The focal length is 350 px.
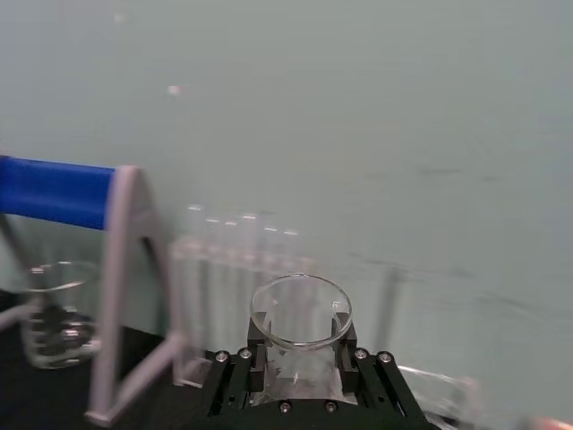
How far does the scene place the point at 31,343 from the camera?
1.489ft

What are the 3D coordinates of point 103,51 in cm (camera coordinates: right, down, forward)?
(-23.8, -21.6, 46.0)

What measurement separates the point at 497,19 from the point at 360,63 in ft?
0.40

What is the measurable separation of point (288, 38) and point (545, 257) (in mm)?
340

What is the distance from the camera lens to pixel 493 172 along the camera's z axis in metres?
0.34

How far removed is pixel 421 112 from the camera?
13.63 inches

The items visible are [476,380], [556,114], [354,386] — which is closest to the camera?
[354,386]

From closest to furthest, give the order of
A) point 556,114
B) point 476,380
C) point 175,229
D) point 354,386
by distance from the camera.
1. point 354,386
2. point 556,114
3. point 476,380
4. point 175,229

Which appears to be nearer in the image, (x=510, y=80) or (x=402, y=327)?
(x=510, y=80)

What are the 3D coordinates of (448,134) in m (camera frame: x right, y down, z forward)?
(0.161, -0.079, 0.342)

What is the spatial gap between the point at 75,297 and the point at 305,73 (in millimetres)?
403

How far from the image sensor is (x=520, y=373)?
1.224 feet

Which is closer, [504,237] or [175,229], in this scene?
[504,237]

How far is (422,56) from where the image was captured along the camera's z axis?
33.5cm

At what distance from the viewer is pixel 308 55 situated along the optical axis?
37.0 cm

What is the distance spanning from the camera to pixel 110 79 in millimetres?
466

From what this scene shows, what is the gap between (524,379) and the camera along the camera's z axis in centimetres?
37.3

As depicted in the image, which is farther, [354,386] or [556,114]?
[556,114]

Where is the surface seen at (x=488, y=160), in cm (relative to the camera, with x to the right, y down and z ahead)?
(19.6, -5.2, 33.6)

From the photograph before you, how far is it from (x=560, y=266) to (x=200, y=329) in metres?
0.41

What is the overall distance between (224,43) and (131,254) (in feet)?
0.85

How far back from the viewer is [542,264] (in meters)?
0.34

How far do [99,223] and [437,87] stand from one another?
1.245ft
